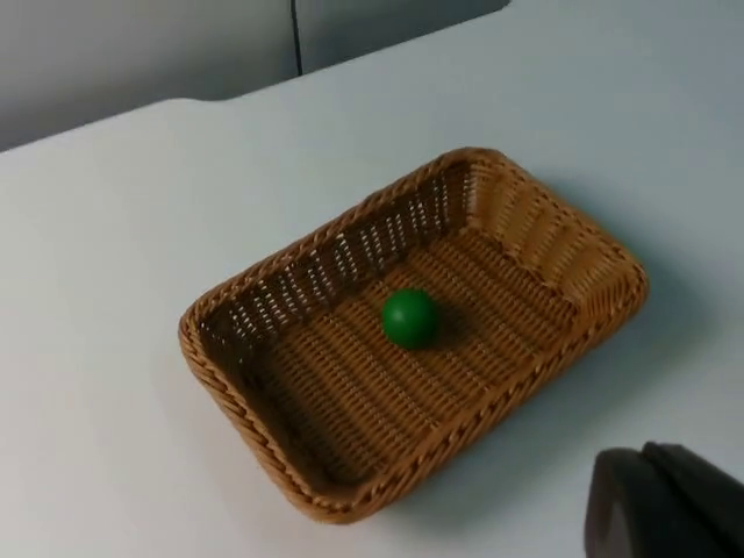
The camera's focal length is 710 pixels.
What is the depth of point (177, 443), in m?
0.508
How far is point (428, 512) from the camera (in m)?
0.476
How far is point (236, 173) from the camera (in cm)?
67.4
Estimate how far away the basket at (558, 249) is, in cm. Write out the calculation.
Real size ≈ 29.5 cm
Edge pixels: (244, 439), (564, 202)
Size in the image = √((564 − 244)² + (439 − 202)²) = 398 px
Depth = focal length × real size ÷ size in the image = 710 × 29.5 ÷ 398 = 52.6 cm
